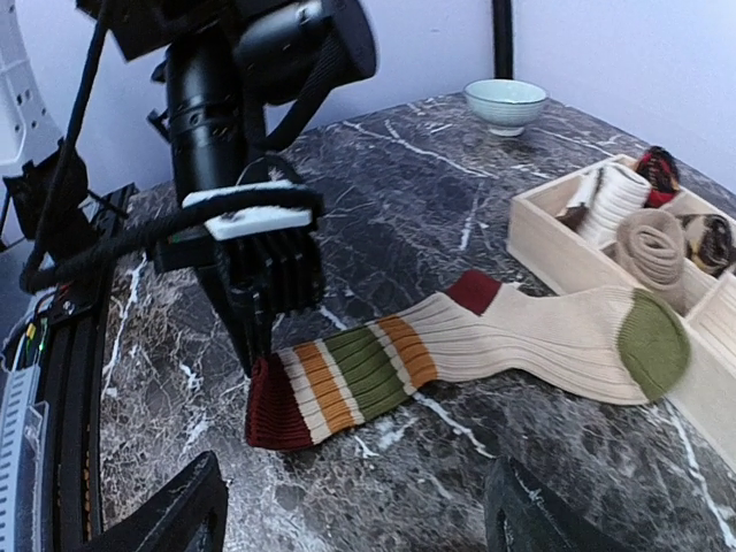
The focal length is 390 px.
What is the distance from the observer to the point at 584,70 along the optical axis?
51.8 cm

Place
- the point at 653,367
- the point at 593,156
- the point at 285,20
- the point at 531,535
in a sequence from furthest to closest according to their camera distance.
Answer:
the point at 593,156 > the point at 653,367 > the point at 285,20 > the point at 531,535

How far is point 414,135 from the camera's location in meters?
0.510

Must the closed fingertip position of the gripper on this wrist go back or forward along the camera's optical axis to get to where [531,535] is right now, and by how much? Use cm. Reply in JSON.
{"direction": "back", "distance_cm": 2.6}

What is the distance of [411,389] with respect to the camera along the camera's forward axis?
22.4 centimetres

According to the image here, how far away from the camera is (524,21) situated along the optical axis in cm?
58.4

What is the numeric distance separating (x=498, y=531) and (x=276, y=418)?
0.153 m

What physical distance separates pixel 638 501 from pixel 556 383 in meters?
0.090

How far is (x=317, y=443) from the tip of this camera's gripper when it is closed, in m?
0.129

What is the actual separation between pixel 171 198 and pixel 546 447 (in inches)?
19.99

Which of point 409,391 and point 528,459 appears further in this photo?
point 409,391

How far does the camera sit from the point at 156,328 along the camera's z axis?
30.6cm

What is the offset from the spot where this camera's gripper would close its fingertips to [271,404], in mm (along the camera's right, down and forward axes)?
(-49, 21, 120)

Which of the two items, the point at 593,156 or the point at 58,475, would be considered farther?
the point at 593,156

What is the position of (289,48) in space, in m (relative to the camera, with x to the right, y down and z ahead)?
(-0.032, -0.106, 0.162)

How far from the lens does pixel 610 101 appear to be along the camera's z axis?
0.499 meters

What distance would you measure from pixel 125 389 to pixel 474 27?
2.577ft

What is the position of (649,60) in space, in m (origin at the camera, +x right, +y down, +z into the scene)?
(0.418, -0.309, 0.396)

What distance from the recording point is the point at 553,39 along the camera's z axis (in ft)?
1.791

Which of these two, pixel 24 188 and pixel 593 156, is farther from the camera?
pixel 593 156

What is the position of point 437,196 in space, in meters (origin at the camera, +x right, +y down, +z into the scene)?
(0.082, -0.082, 0.389)

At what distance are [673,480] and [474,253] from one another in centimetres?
22.8

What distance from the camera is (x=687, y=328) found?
6.52 inches

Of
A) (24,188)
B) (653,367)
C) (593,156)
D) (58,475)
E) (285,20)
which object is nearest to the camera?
(285,20)

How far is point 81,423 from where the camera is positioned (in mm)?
239

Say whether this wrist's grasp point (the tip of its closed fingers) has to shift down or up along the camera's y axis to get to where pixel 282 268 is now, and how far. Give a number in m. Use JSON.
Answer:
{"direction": "up", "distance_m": 0.055}

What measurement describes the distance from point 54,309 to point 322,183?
0.333 metres
